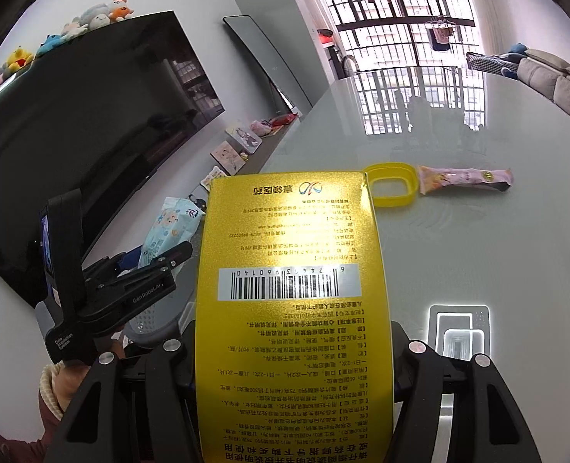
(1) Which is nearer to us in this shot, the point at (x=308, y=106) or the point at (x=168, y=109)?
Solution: The point at (x=168, y=109).
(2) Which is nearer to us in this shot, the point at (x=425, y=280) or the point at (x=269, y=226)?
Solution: The point at (x=269, y=226).
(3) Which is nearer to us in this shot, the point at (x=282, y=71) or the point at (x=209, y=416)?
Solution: The point at (x=209, y=416).
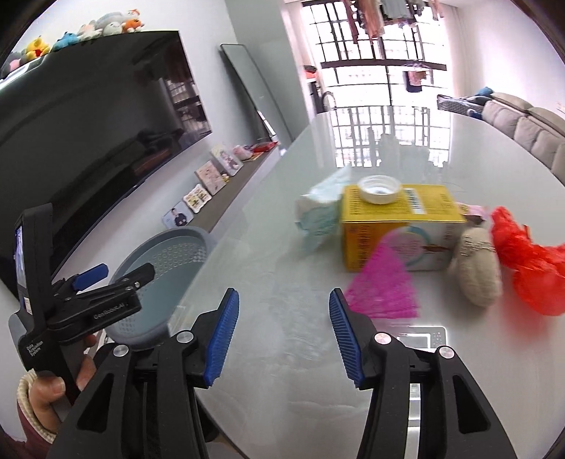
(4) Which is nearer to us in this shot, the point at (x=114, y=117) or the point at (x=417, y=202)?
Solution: The point at (x=417, y=202).
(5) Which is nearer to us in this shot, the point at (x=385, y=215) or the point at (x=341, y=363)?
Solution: The point at (x=341, y=363).
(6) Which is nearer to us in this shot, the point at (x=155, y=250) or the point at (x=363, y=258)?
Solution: The point at (x=363, y=258).
